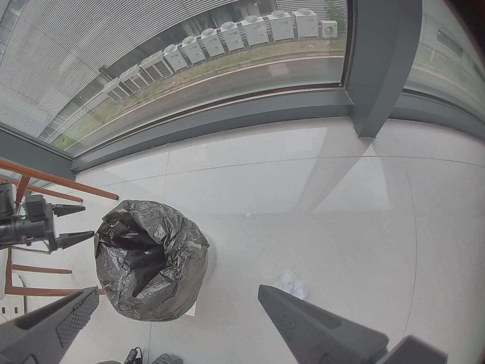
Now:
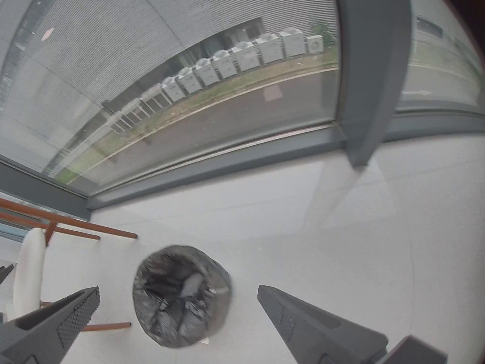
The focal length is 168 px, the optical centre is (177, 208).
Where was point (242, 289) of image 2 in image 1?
[225, 259]
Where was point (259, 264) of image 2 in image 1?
[246, 232]
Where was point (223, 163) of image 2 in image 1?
[215, 118]
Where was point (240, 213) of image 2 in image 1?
[230, 174]
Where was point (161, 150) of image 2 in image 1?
[148, 103]
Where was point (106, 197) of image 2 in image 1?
[90, 157]
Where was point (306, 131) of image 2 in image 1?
[311, 92]
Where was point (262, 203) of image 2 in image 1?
[255, 164]
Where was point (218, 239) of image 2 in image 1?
[203, 202]
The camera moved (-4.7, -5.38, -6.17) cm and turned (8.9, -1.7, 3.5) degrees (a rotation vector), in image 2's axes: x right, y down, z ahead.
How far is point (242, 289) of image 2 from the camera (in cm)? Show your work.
Same point in image 1: (225, 259)
Lens distortion: too large to triangulate
Depth by eye ~ 48.3 cm
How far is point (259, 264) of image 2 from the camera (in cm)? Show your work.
Same point in image 1: (246, 232)
Lens distortion: too large to triangulate
Depth by eye ~ 48.2 cm
